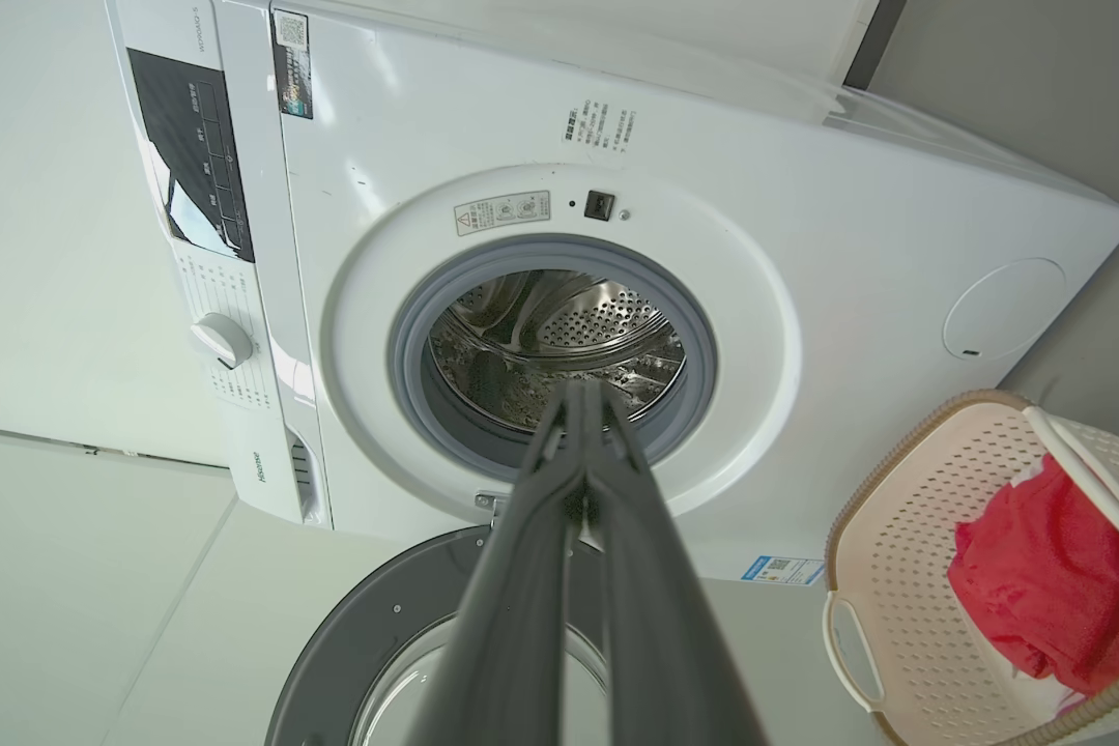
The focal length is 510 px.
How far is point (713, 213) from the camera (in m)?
0.417
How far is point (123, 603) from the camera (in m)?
1.081
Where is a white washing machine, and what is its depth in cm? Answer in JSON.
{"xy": [491, 208], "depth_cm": 42.8}
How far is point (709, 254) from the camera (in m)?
0.453
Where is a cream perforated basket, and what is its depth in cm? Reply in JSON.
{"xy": [947, 697], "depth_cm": 47.4}
